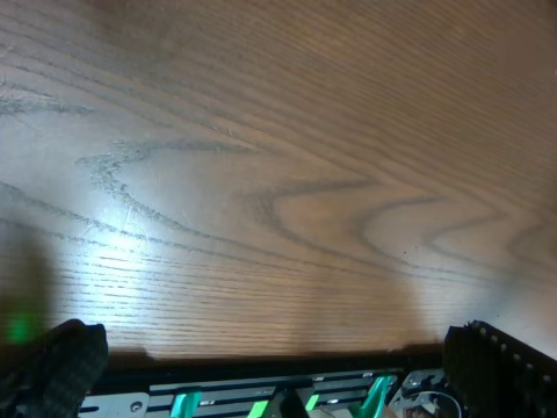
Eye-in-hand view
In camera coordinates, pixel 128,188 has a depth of 23.9 cm.
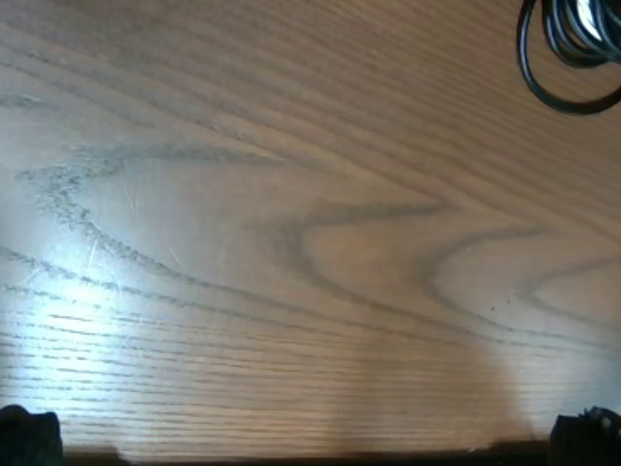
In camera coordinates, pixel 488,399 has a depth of 42.6 cm.
